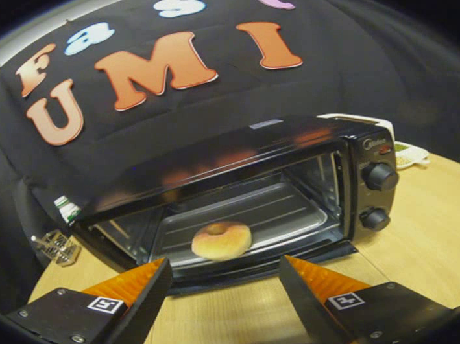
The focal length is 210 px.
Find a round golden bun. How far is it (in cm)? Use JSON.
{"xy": [222, 239], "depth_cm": 22.2}
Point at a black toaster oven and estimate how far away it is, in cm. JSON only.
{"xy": [292, 175], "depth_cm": 34.9}
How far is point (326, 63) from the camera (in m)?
0.69
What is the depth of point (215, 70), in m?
0.71
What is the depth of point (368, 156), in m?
0.18
